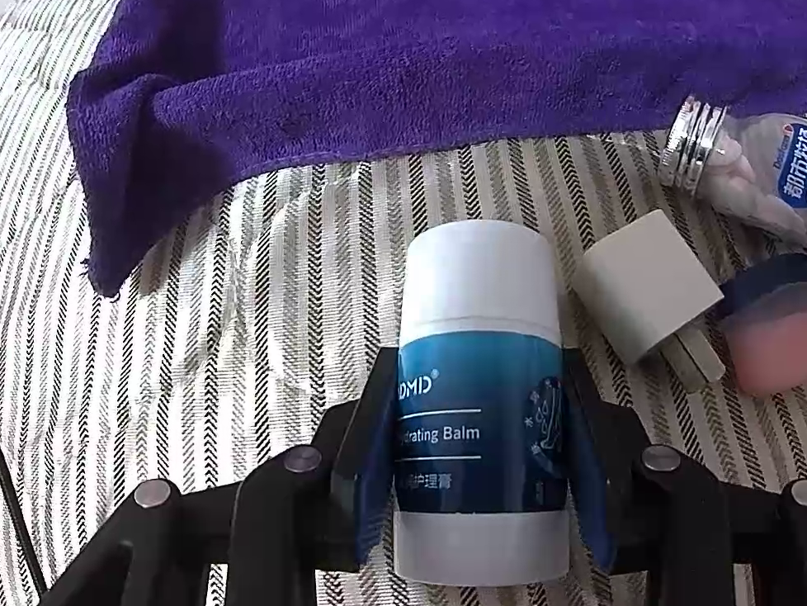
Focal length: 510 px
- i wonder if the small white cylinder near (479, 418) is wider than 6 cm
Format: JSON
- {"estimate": false}
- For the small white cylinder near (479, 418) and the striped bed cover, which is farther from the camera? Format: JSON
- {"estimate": "striped bed cover"}
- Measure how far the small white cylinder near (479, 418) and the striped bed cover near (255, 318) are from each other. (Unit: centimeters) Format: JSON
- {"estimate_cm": 7.8}
